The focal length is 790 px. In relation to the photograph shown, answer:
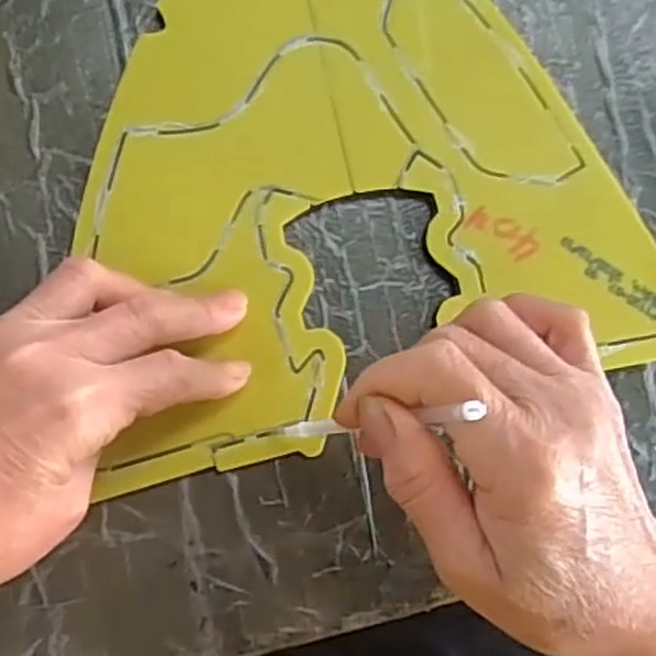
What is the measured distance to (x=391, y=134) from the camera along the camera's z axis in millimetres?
328

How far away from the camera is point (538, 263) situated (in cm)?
33.2

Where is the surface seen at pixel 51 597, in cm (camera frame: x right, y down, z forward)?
(-10.3, 10.0, 29.2)

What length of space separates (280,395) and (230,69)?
13.4 cm

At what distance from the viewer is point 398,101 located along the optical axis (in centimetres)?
32.9

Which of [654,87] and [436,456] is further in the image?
[654,87]

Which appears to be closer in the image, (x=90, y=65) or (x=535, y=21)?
(x=90, y=65)

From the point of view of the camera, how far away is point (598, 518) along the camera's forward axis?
9.12 inches

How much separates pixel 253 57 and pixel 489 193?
0.370 ft

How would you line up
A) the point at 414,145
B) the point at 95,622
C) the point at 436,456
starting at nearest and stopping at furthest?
the point at 436,456, the point at 95,622, the point at 414,145

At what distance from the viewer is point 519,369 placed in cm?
24.6

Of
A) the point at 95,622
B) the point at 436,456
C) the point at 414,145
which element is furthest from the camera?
the point at 414,145

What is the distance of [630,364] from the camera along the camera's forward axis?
1.105 feet

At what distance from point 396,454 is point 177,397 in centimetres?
7.7

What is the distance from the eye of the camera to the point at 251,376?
0.31 metres

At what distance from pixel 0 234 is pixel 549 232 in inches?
8.81

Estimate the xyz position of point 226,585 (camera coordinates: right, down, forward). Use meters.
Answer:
(-0.039, 0.098, 0.303)

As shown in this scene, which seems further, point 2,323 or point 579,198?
point 579,198

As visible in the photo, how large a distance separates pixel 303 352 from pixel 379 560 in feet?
0.28

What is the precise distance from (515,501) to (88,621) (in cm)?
16.9

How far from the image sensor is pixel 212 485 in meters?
0.31

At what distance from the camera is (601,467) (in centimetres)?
23.3

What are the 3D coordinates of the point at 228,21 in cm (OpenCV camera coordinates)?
(-4.1, -12.6, 31.9)
